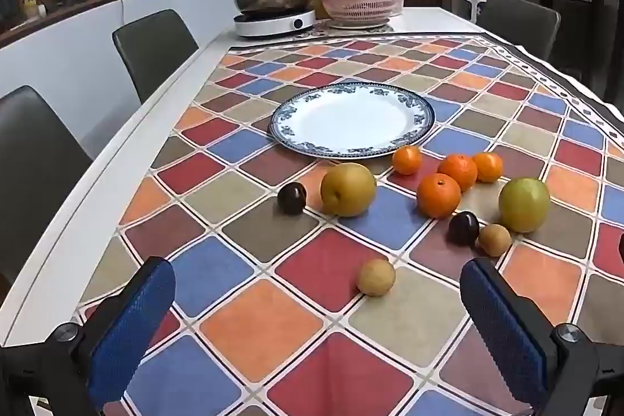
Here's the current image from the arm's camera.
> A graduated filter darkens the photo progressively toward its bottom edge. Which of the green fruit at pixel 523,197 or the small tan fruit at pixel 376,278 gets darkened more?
The small tan fruit
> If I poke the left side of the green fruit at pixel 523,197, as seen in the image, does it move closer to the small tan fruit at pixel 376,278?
No
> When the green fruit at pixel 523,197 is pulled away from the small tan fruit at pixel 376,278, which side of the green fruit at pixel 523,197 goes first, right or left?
Right
